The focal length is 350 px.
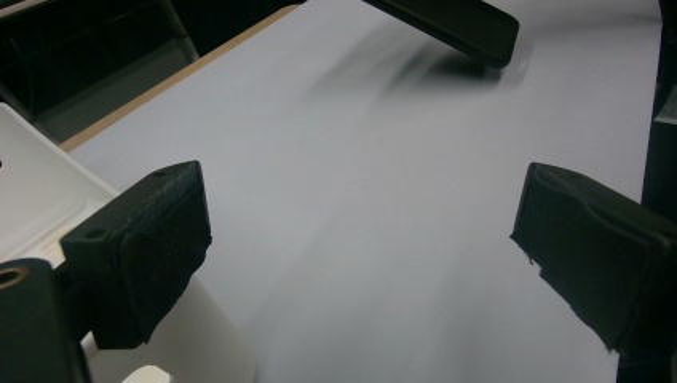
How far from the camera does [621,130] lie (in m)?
0.229

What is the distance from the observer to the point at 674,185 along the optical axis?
0.193 m

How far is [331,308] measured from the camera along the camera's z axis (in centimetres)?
18.2

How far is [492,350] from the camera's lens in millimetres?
150

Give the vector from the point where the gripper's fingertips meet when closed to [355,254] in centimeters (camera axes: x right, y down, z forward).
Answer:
(0.0, 3.5, 9.2)

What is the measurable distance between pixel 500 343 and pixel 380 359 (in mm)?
53

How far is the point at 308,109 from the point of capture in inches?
13.48

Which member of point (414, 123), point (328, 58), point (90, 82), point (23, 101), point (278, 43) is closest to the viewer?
point (414, 123)

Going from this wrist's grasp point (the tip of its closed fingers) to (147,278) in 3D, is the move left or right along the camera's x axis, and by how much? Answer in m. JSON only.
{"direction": "left", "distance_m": 0.048}

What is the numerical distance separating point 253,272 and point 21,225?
0.210 metres

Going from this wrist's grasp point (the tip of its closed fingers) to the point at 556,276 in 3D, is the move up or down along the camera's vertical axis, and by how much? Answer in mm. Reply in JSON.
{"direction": "down", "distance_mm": 18}

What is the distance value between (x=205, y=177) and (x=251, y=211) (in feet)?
0.238

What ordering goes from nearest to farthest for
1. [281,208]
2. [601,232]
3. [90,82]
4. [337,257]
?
[601,232] < [337,257] < [281,208] < [90,82]

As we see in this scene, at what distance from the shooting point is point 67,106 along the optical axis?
1.473 meters

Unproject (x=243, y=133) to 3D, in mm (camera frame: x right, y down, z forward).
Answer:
(-92, -57, 337)

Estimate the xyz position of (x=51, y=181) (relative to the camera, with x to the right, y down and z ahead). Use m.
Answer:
(-0.225, -0.008, 0.269)

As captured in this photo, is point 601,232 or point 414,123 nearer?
point 601,232

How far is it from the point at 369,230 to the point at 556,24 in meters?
0.323

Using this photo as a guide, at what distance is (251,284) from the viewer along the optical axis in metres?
0.204

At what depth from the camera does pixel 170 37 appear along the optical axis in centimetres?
182.3

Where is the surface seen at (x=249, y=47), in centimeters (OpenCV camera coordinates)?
(-13.3, -21.8, 51.9)

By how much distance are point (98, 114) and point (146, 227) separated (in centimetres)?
185.7

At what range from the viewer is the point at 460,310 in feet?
0.543

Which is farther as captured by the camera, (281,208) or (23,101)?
(23,101)

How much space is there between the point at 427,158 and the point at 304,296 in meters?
0.131

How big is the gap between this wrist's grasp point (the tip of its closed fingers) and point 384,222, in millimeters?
108

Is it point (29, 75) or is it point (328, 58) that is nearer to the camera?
point (328, 58)
